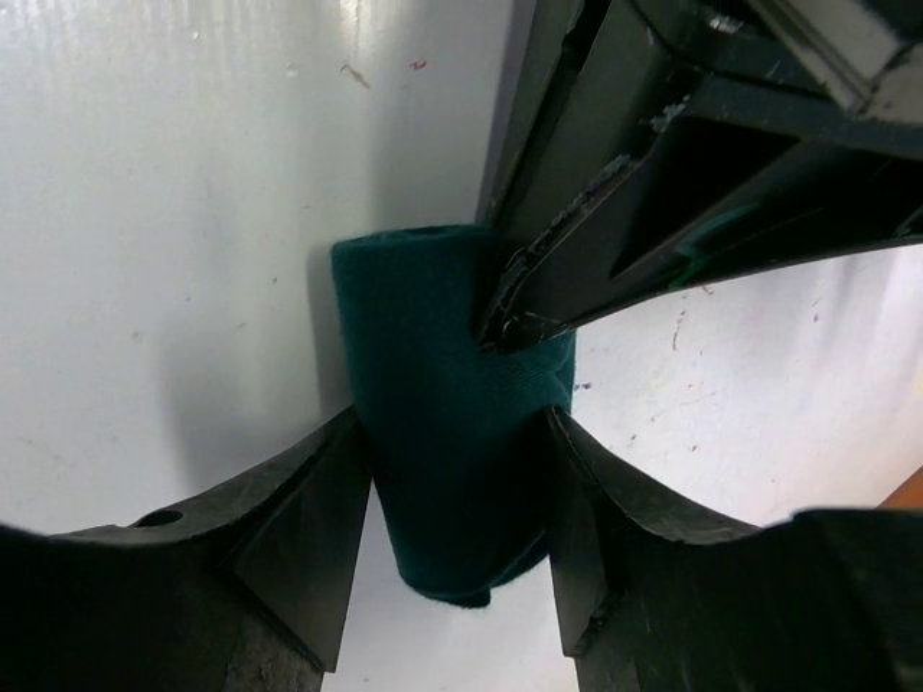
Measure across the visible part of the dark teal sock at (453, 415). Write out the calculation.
Physical span ≈ 5.2 cm
Endpoints: (365, 429), (570, 398)
Span in pixels = √((570 - 365)² + (429 - 398)²) = 207 px
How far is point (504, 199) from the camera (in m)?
0.116
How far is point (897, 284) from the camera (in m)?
0.225
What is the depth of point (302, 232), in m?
0.129
